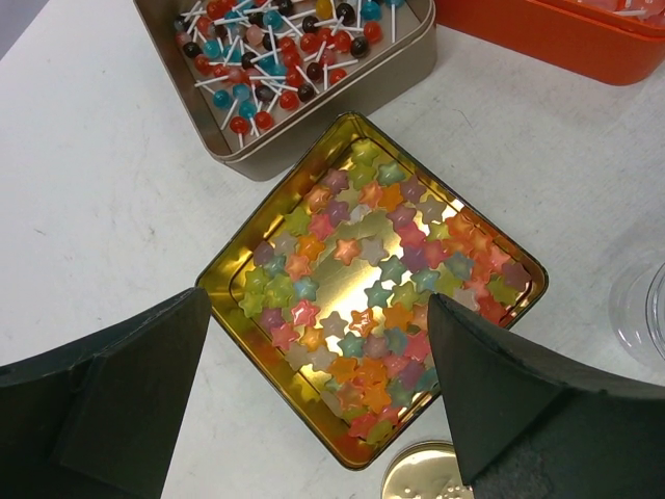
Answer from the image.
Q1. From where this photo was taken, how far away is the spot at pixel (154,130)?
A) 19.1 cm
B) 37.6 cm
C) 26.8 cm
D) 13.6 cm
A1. B) 37.6 cm

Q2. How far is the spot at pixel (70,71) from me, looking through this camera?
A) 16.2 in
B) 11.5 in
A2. A) 16.2 in

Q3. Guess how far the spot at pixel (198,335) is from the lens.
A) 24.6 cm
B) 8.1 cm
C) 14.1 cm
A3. C) 14.1 cm

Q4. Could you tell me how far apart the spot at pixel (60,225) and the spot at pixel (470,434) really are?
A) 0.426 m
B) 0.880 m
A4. A) 0.426 m

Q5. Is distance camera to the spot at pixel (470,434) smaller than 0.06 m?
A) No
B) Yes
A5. A) No

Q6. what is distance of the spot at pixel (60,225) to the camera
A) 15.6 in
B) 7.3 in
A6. A) 15.6 in

